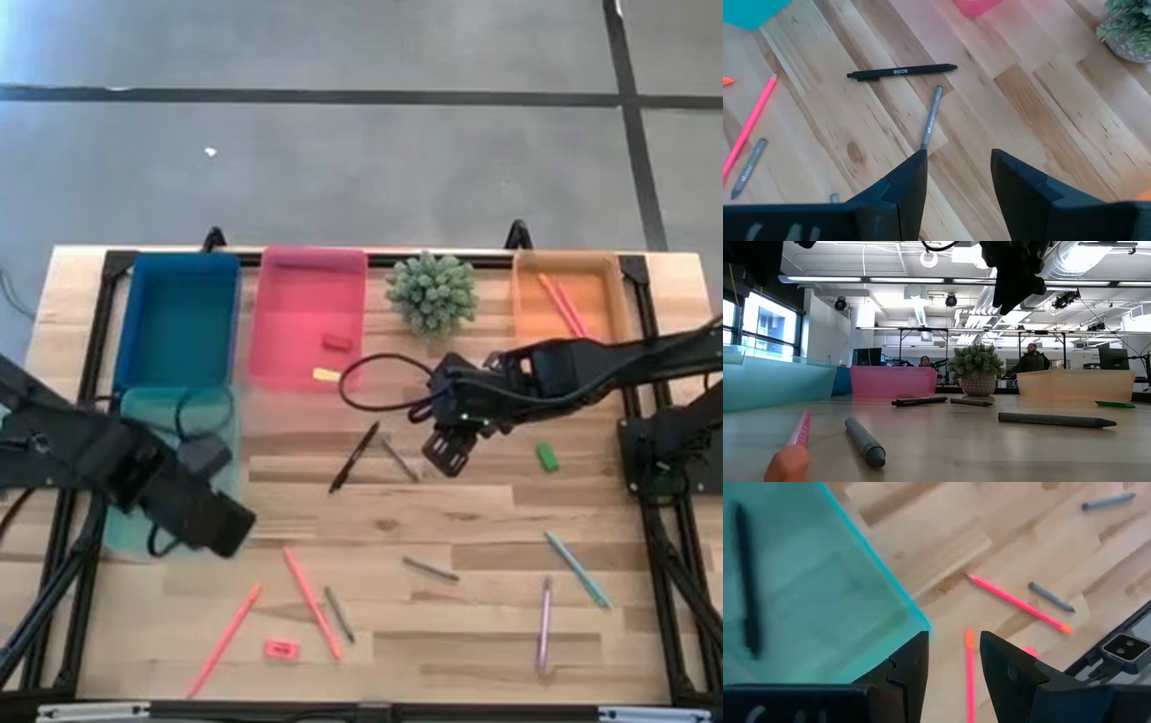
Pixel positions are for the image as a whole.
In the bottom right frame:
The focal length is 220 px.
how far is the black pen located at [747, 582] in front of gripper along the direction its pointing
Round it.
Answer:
0.10 meters.
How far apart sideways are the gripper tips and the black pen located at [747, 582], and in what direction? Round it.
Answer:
Left 0.19 meters.
